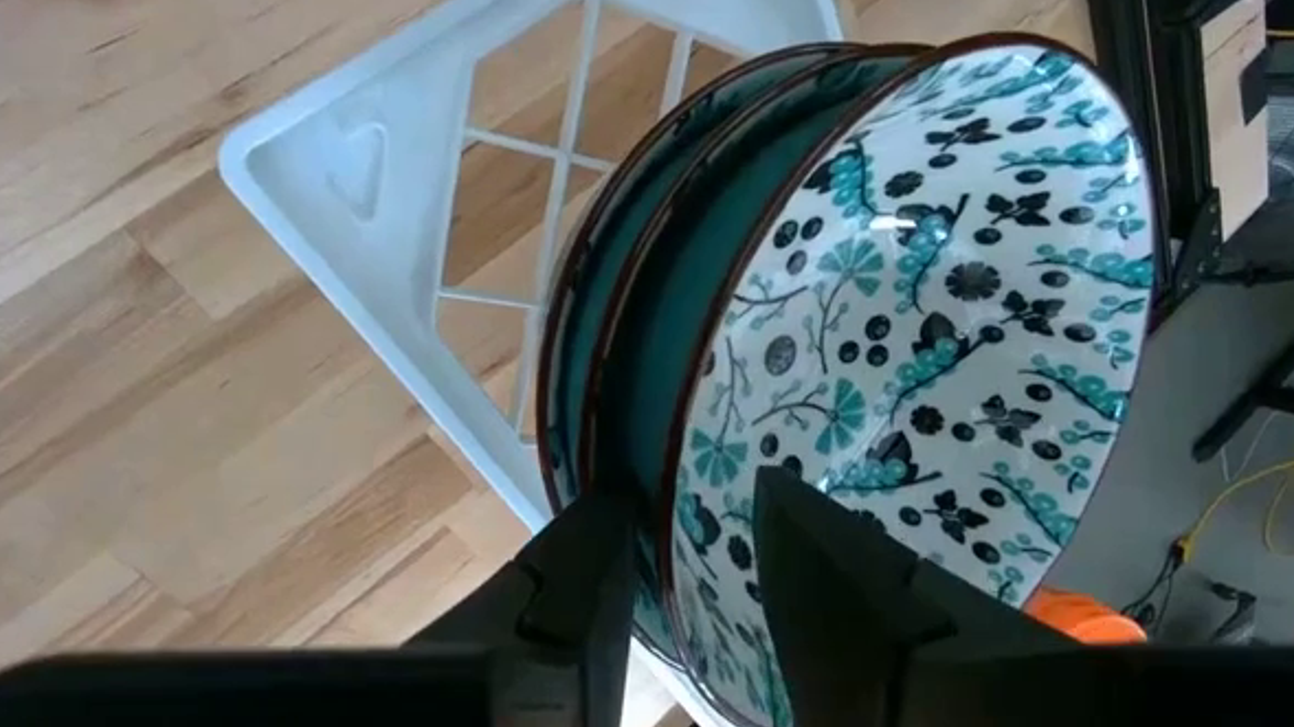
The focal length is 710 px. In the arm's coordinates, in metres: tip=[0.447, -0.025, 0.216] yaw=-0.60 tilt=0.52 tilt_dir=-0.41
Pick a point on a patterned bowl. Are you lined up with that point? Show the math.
Patterned bowl: pixel (915, 361)
Going straight down, the gripper lands at: (398, 297)
Offset right in the image ~ 0.080 m
Offset up in the image ~ 0.005 m (as if seen from straight overhead; perspective puts the point's pixel below the landing spot)
Image right, in the arm's axes = (cos(yaw), sin(yaw)) = (cos(-0.60), sin(-0.60)) = (0.825, -0.565)
Image up, in the arm's axes = (-sin(yaw), cos(yaw)) = (0.565, 0.825)
Move = offset right * image right + offset up * image up = 0.080 * (0.825, -0.565) + 0.005 * (0.565, 0.825) = (0.069, -0.041) m
New position = tip + move = (0.447, -0.025) + (0.069, -0.041) = (0.516, -0.066) m
Distance to move = sqrt(0.069**2 + (-0.041)**2) = 0.080 m
Lined up (within 0.02 m)? 0.080 >= 0.02, so no
